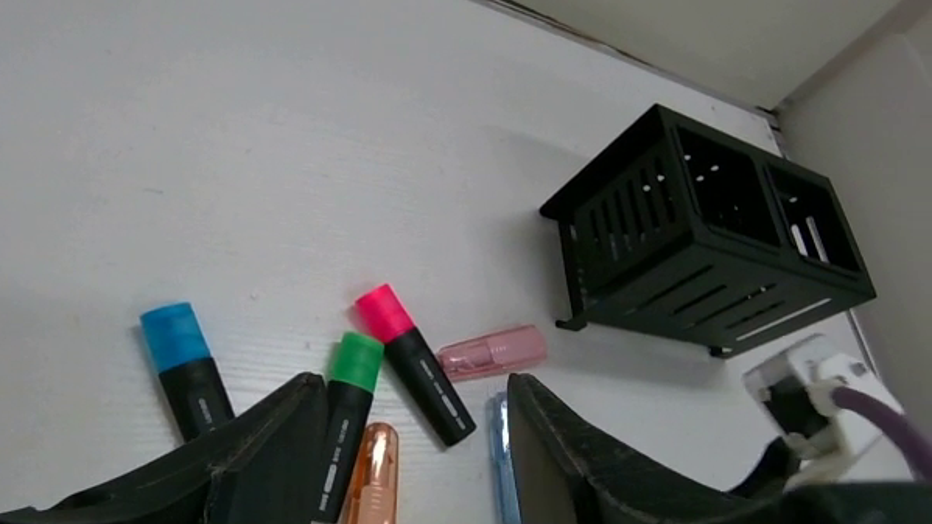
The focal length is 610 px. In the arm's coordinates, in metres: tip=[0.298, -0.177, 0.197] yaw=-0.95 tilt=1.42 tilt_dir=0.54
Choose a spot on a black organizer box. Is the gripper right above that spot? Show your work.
Black organizer box: at (702, 240)
Where the gripper would land: (250, 519)
Error right in the picture ≈ 0.209 m
Error up in the picture ≈ 0.152 m
Picture right, in the arm's axes = (cos(yaw), sin(yaw)) = (cos(-0.95), sin(-0.95)) = (0.582, -0.813)
Picture up, in the arm's axes = (-sin(yaw), cos(yaw)) = (0.813, 0.582)
Move = error right × picture right + error up × picture up = 0.209 × (0.582, -0.813) + 0.152 × (0.813, 0.582) = (0.245, -0.081) m
New position = tip + move = (0.298, -0.177) + (0.245, -0.081) = (0.543, -0.258) m
Distance to move = √(0.245² + (-0.081)²) = 0.258 m
Lined up (within 0.02 m)? 0.258 ≥ 0.02, so no
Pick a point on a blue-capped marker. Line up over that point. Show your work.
Blue-capped marker: at (179, 353)
Where the gripper would land: (250, 519)
Error right in the picture ≈ -0.048 m
Error up in the picture ≈ 0.072 m
Picture right, in the arm's axes = (cos(yaw), sin(yaw)) = (cos(-0.95), sin(-0.95)) = (0.582, -0.813)
Picture up, in the arm's axes = (-sin(yaw), cos(yaw)) = (0.813, 0.582)
Move = error right × picture right + error up × picture up = -0.048 × (0.582, -0.813) + 0.072 × (0.813, 0.582) = (0.031, 0.081) m
New position = tip + move = (0.298, -0.177) + (0.031, 0.081) = (0.329, -0.096) m
Distance to move = √(0.031² + 0.081²) = 0.087 m
Lined up already (within 0.02 m)? 0.087 ≥ 0.02, so no
